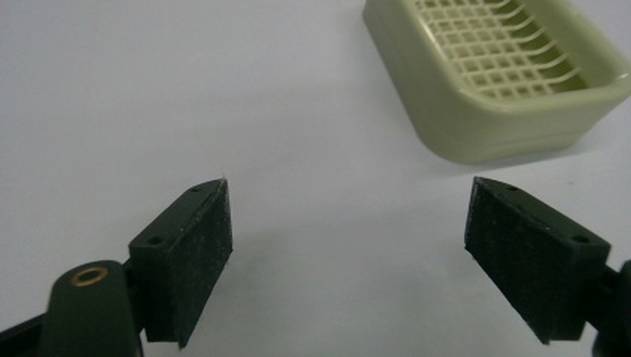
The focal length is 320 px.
Pixel (273, 251) lies at roughly 0.118 metres from the camera.
Along the camera's viewing axis, pixel (569, 284) is 0.065 metres out.
From pixel (273, 251) to the dish @ (507, 74) it is 0.133 metres.
Checking pixel (457, 341) against the dish @ (507, 74), the farther from the camera turns out to be the dish @ (507, 74).
